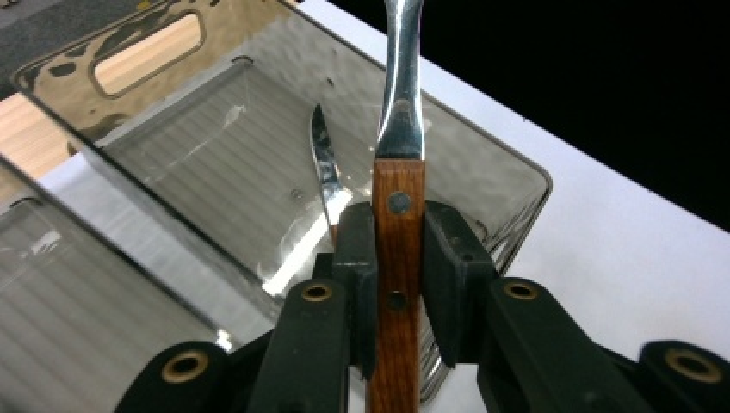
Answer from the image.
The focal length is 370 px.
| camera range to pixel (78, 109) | 23.3 centimeters |
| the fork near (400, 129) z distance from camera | 8.6 centimeters |
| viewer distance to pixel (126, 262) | 22.9 centimeters |
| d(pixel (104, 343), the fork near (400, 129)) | 21.7 centimeters |
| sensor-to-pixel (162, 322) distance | 21.6 centimeters |
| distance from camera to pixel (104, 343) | 20.7 centimeters |
